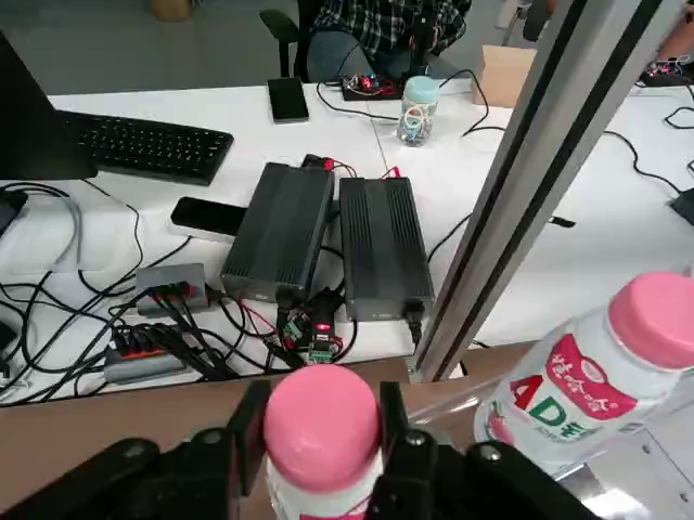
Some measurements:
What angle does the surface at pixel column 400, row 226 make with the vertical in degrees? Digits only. 89
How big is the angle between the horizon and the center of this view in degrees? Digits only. 53
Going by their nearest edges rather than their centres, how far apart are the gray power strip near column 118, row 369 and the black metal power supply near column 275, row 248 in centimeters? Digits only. 11.1
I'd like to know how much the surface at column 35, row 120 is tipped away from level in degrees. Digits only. 87
